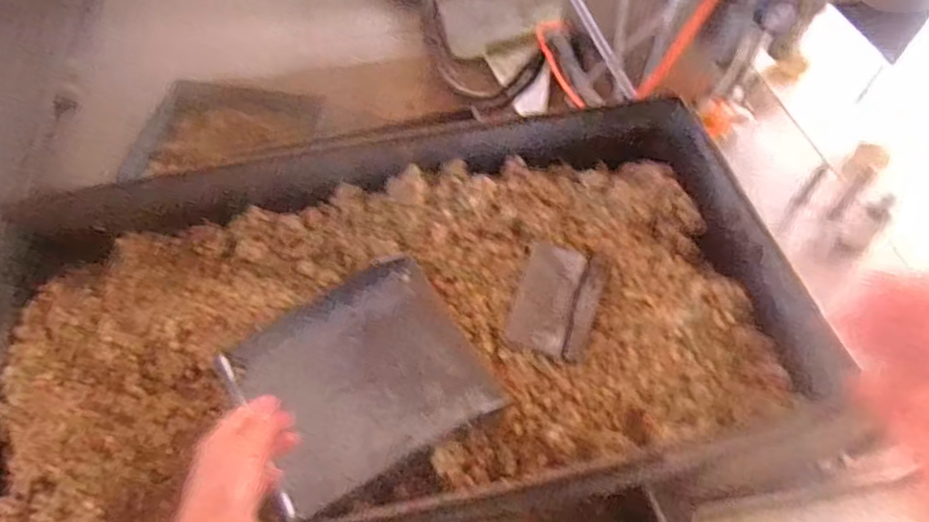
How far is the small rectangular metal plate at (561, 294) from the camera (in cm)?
80.5
